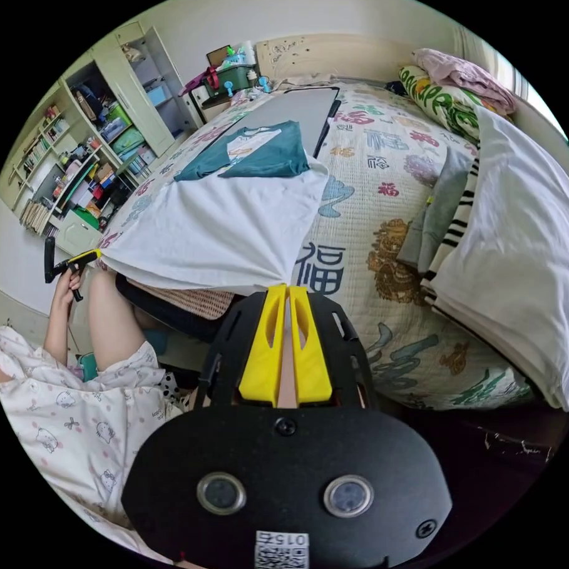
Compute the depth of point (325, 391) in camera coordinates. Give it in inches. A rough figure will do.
2 inches.
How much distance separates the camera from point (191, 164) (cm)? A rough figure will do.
62 centimetres.
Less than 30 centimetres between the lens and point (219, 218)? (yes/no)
No.
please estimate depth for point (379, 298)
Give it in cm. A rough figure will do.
30 centimetres.
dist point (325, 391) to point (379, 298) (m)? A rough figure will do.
0.29 metres.
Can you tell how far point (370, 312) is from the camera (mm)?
299 millimetres.
